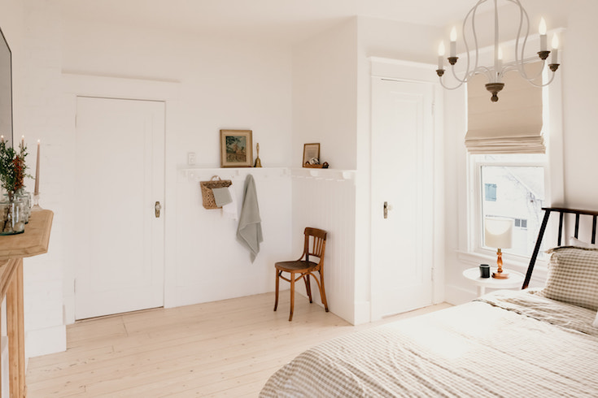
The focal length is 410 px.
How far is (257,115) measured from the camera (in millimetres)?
4523

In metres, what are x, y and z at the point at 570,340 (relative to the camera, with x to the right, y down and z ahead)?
(1.35, 0.70, 2.05)

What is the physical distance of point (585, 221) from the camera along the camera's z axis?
9.78ft

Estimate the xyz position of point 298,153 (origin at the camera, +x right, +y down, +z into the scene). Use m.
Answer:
(-0.01, -0.50, 4.58)

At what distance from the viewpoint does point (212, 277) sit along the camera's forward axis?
4367 mm

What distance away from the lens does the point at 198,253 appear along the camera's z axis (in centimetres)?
429

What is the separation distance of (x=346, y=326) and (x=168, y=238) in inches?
75.8

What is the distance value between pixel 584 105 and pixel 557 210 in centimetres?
77

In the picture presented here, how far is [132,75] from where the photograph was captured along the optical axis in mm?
3928

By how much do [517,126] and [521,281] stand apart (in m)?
1.25

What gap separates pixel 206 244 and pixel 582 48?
3.63 meters

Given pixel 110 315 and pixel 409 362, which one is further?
pixel 110 315

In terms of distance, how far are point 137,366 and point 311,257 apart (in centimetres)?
201

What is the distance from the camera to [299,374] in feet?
6.23

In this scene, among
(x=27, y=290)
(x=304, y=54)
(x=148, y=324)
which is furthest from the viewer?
(x=304, y=54)

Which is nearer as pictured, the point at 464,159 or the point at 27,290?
the point at 27,290

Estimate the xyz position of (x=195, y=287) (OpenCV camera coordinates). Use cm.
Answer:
(-107, 91, 428)

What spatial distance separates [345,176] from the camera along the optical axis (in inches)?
144

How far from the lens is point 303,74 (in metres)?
4.44

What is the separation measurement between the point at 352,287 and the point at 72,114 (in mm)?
2880

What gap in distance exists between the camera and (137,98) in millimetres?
3920

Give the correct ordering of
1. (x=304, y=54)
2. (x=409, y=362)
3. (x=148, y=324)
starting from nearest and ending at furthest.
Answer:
(x=409, y=362) < (x=148, y=324) < (x=304, y=54)

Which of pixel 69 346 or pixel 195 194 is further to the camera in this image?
pixel 195 194
